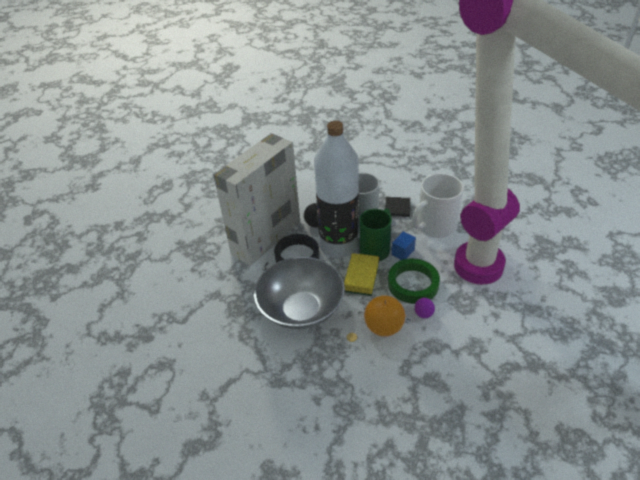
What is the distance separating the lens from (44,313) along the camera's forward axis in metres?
1.185

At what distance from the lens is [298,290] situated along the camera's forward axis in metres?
1.192

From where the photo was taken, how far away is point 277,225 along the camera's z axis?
4.178ft

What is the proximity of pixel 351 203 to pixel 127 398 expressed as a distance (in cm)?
55.9

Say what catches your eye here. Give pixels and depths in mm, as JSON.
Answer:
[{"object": "ball", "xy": [424, 308], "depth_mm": 1105}, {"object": "tile", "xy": [398, 206], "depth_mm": 1357}]

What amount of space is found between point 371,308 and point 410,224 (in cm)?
32.1

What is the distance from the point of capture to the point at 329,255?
4.148ft

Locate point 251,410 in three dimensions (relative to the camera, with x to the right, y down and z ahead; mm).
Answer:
(-119, 297, 1006)

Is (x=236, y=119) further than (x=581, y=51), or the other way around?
(x=236, y=119)

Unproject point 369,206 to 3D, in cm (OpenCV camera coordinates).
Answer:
(10.9, -7.4, 127.4)

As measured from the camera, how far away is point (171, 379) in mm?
1058

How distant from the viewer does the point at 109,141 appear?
162.6 centimetres

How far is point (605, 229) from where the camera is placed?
4.217 feet

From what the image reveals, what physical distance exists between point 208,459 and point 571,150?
3.822ft

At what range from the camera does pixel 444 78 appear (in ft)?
5.880

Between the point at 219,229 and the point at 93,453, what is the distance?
558 mm

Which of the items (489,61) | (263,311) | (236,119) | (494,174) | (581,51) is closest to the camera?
(581,51)
